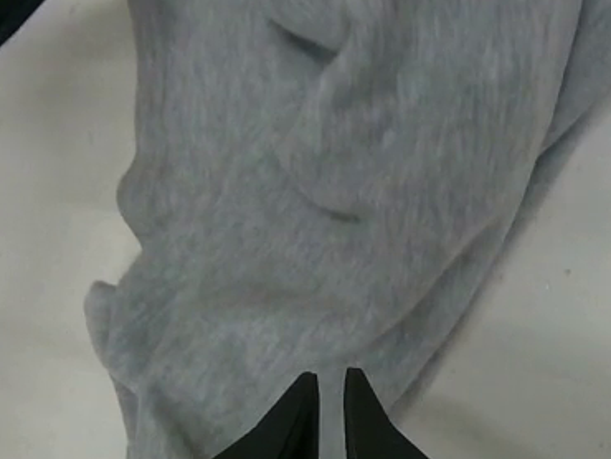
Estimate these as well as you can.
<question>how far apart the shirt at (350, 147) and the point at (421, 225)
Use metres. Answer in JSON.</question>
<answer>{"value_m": 0.032}</answer>
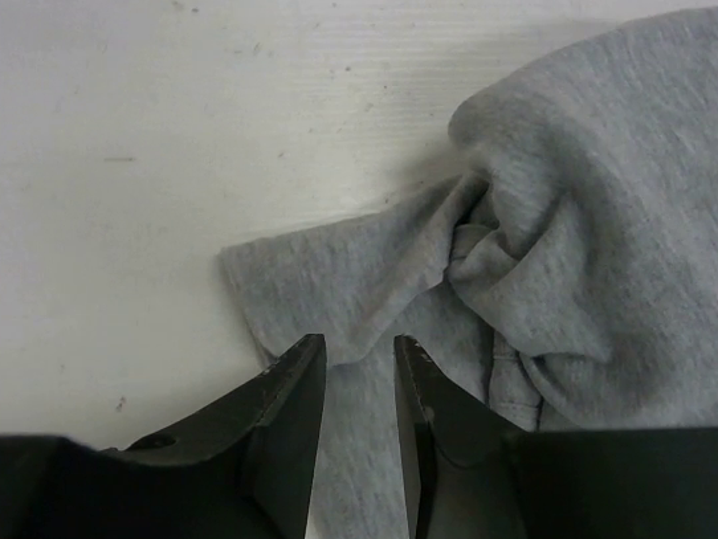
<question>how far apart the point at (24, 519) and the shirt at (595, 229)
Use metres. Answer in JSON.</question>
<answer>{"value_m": 0.152}</answer>
